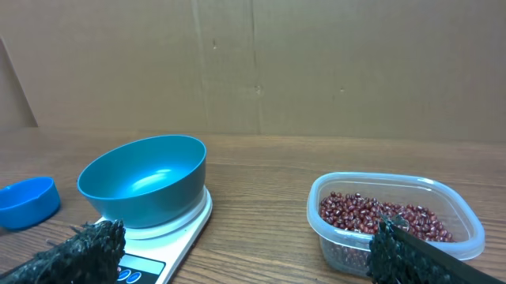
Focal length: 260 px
fingertip-to-empty blue bowl located at (144, 177) distance ... 36.6cm.
the white scale located at (162, 237) offset from gripper (L/R) ... Left by 11.3cm.
the white scale located at (162, 237) observed depth ... 32.4cm.
vertical aim offset for the white scale located at (162, 237), gripper frame ... Down by 17.5cm.
